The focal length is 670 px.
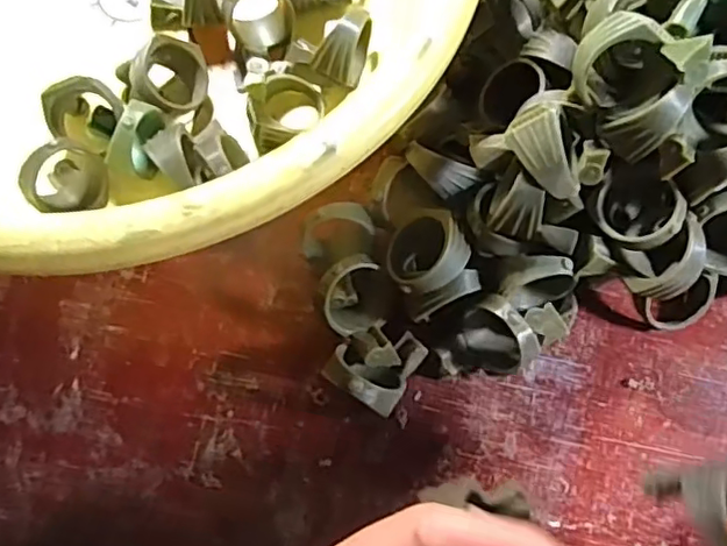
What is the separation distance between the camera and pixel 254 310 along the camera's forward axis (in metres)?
0.237

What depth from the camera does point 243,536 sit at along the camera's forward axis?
216 mm

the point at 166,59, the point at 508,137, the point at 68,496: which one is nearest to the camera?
the point at 508,137

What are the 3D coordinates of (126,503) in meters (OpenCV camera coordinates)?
(-0.075, 0.073, 0.222)

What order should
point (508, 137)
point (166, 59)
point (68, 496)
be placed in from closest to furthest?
point (508, 137), point (68, 496), point (166, 59)

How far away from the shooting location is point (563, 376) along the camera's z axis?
226mm

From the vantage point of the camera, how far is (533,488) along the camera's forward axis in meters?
0.217

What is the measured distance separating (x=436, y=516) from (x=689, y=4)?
0.156 m

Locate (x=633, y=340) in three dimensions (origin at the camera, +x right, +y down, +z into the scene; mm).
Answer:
(94, 23, 229)

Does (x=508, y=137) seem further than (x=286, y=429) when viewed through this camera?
No

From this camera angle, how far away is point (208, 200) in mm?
166

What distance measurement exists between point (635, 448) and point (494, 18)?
15.1 centimetres

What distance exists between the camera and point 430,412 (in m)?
0.225

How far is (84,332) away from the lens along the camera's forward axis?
0.238 meters

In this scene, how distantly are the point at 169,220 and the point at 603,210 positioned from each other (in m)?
0.130

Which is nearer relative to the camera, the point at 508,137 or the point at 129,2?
the point at 508,137

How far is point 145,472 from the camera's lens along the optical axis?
0.224 m

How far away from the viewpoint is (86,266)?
0.549 feet

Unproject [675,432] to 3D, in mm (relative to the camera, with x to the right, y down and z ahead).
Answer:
(104, 53, 219)

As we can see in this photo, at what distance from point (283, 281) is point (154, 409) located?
0.197ft

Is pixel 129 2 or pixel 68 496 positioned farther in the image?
pixel 129 2

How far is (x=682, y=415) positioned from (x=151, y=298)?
18.6cm

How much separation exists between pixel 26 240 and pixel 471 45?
0.493 ft
